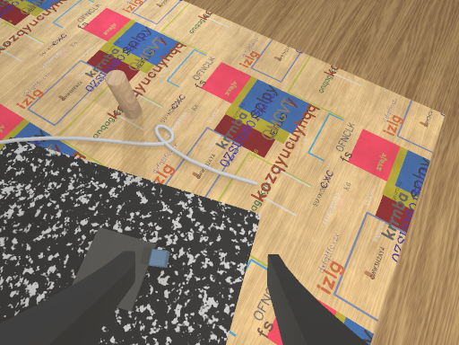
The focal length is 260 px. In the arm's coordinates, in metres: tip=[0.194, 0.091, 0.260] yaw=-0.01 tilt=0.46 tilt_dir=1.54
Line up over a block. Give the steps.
Block: pixel (158, 258)
Going straight down, the gripper lands at: (215, 277)
Error right in the image ≈ -0.070 m
Error up in the image ≈ 0.020 m
Image right, in the arm's axes = (cos(yaw), sin(yaw)) = (cos(-0.01), sin(-0.01)) = (1.000, -0.010)
Image up, in the arm's axes = (-sin(yaw), cos(yaw)) = (0.010, 1.000)
Move = error right · image right + error up · image up = -0.070 · (1.000, -0.010) + 0.020 · (0.010, 1.000) = (-0.070, 0.021) m
Goal = tip + move = (0.194, 0.091) + (-0.070, 0.021) = (0.124, 0.112) m
Length of the move = √((-0.070)² + 0.021²) = 0.073 m
Lined up already (within 0.02 m)? 0.073 ≥ 0.02, so no
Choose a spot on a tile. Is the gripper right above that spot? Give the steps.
Tile: pixel (108, 250)
Going straight down, the gripper lands at: (215, 277)
Error right in the image ≈ -0.143 m
Error up in the image ≈ 0.030 m
Image right, in the arm's axes = (cos(yaw), sin(yaw)) = (cos(-0.01), sin(-0.01)) = (1.000, -0.010)
Image up, in the arm's axes = (-sin(yaw), cos(yaw)) = (0.010, 1.000)
Move = error right · image right + error up · image up = -0.143 · (1.000, -0.010) + 0.030 · (0.010, 1.000) = (-0.143, 0.031) m
Goal = tip + move = (0.194, 0.091) + (-0.143, 0.031) = (0.051, 0.122) m
Length of the move = √((-0.143)² + 0.031²) = 0.146 m
Lined up (within 0.02 m)? 0.146 ≥ 0.02, so no
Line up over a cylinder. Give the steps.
Cylinder: pixel (123, 93)
Going straight down, the gripper lands at: (215, 277)
Error right in the image ≈ -0.138 m
Error up in the image ≈ 0.240 m
Image right, in the arm's axes = (cos(yaw), sin(yaw)) = (cos(-0.01), sin(-0.01)) = (1.000, -0.010)
Image up, in the arm's axes = (-sin(yaw), cos(yaw)) = (0.010, 1.000)
Move = error right · image right + error up · image up = -0.138 · (1.000, -0.010) + 0.240 · (0.010, 1.000) = (-0.136, 0.241) m
Goal = tip + move = (0.194, 0.091) + (-0.136, 0.241) = (0.058, 0.332) m
Length of the move = √((-0.136)² + 0.241²) = 0.277 m
Lined up already (within 0.02 m)? 0.277 ≥ 0.02, so no
